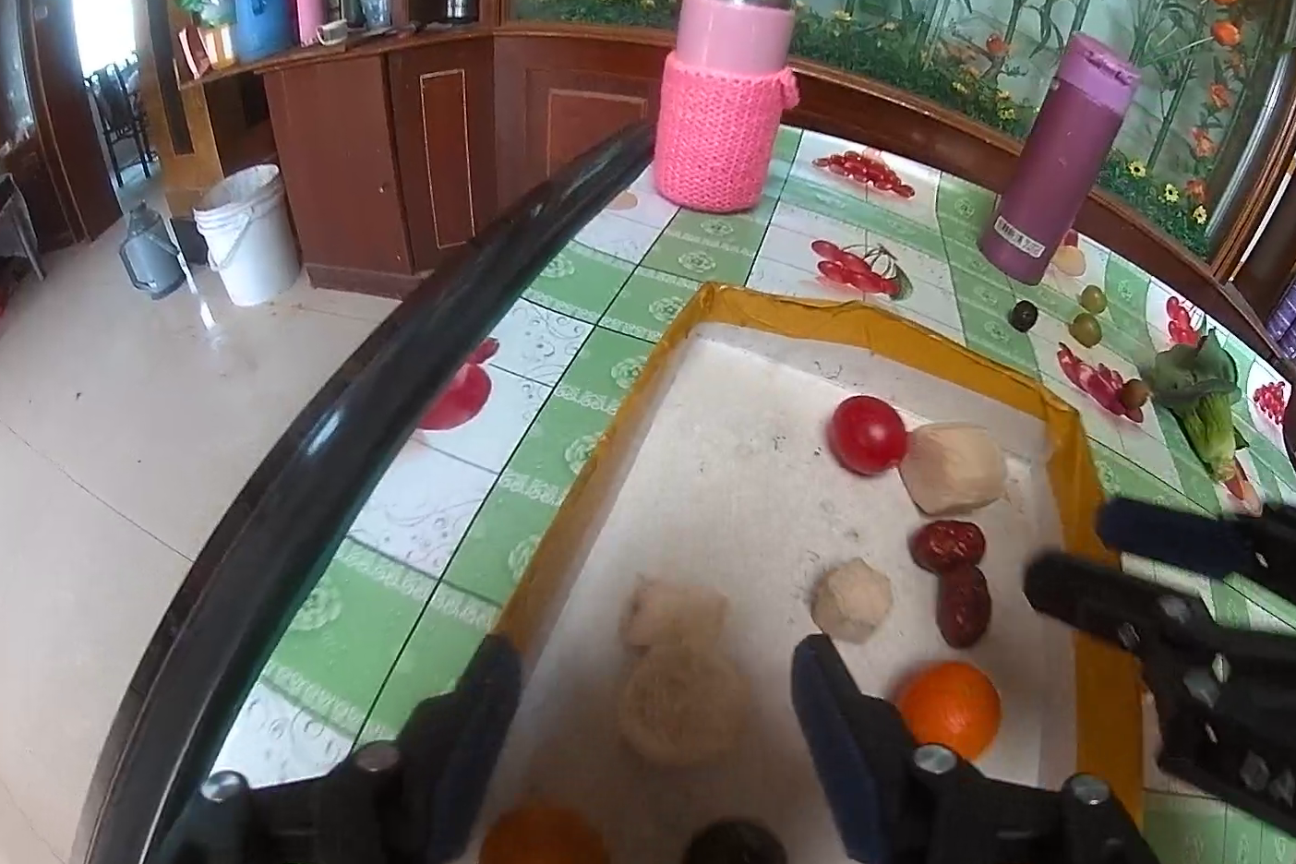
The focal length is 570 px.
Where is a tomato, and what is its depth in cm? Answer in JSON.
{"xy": [864, 435], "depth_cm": 20.4}
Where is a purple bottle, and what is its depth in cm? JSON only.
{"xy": [1064, 164], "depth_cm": 27.8}
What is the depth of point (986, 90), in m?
0.779
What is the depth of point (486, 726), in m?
0.090
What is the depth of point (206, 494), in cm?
99.9
